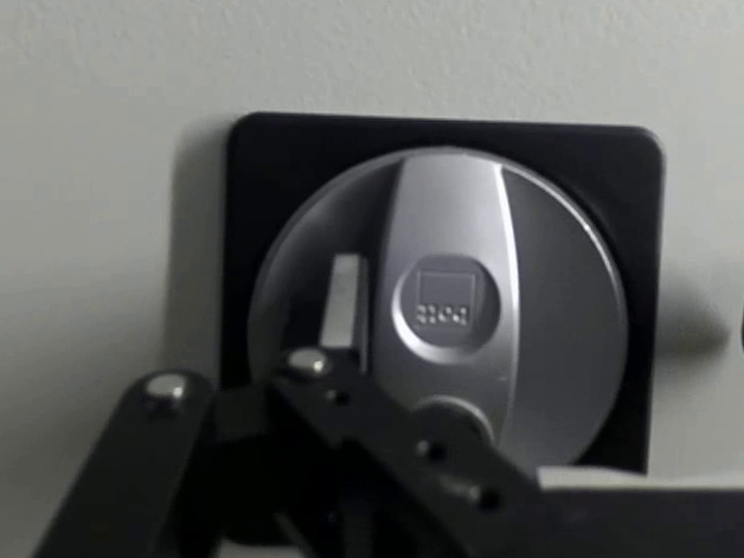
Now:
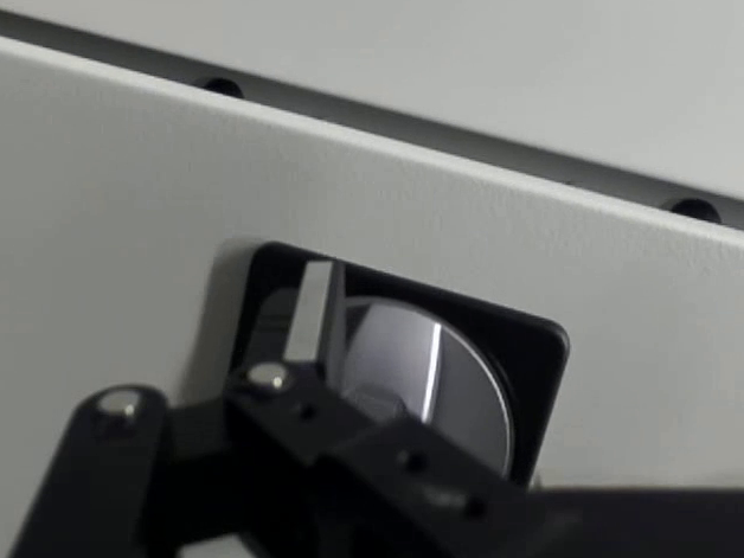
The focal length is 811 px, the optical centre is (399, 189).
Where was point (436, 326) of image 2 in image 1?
[495, 167]
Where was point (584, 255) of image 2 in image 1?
[655, 33]
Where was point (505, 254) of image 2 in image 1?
[559, 55]
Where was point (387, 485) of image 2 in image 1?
on the gripper
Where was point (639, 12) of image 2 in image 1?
out of view
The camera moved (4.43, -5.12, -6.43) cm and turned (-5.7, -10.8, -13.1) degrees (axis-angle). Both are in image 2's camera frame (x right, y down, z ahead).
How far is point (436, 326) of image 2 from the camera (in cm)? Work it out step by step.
Match in image 1: (495, 167)
Lens distortion: small
Corrected for the turn = (495, 167) rotated by (5.7, 10.8, 13.1) degrees = (668, 125)
Parallax in x = 668 − 436 = 232 px
Pixels from centre = 668 − 399 = 269 px
Depth = (focal length × move right − pixels from centre × move ahead) / parallax = (811 × 4.43 − 269 × (-6.43)) / 232 = (3592.73 − (-1729.67)) / 232 = 5322.4 / 232 = 22.9 cm
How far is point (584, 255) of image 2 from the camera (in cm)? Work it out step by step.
Match in image 1: (655, 33)
Lens distortion: small
Corrected for the turn = (655, 33) rotated by (5.7, 10.8, 13.1) degrees = (886, 19)
Parallax in x = 886 − 584 = 302 px
Pixels from centre = 886 − 399 = 487 px
Depth = (focal length × move right − pixels from centre × move ahead) / parallax = (811 × 4.43 − 487 × (-6.43)) / 302 = (3592.73 − (-3131.41)) / 302 = 6724.14 / 302 = 22.3 cm
